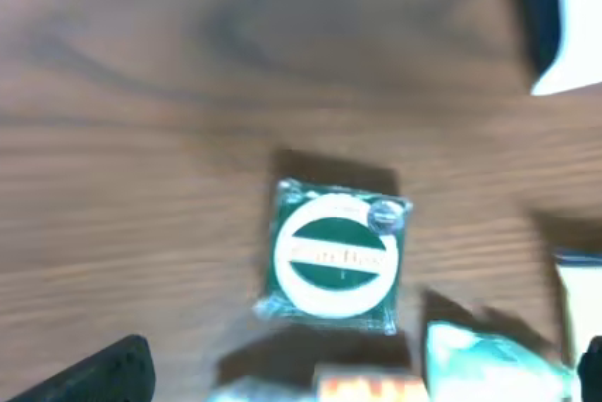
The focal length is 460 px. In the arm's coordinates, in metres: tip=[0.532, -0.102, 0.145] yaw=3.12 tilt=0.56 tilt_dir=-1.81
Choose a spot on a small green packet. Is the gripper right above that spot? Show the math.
Small green packet: pixel (336, 248)
Where the gripper would land: (325, 297)
Gap right in the image: about 0.005 m
Gap up in the image: about 0.022 m
Image right, in the arm's axes = (cos(yaw), sin(yaw)) = (cos(3.12), sin(3.12)) = (-1.000, 0.022)
Image up, in the arm's axes = (-sin(yaw), cos(yaw)) = (-0.022, -1.000)
Move = gap right * image right + gap up * image up = 0.005 * (-1.000, 0.022) + 0.022 * (-0.022, -1.000) = (-0.005, -0.022) m
Goal = tip + move = (0.532, -0.102) + (-0.005, -0.022) = (0.527, -0.124) m
Length of the move = sqrt((-0.005)^2 + (-0.022)^2) = 0.023 m
Lined up (within 0.02 m)? 0.023 >= 0.02, so no
